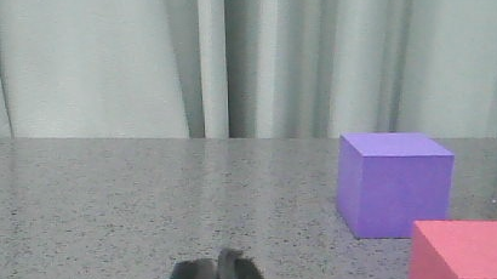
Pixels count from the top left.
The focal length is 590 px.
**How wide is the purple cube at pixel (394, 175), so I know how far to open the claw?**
8.0 cm.

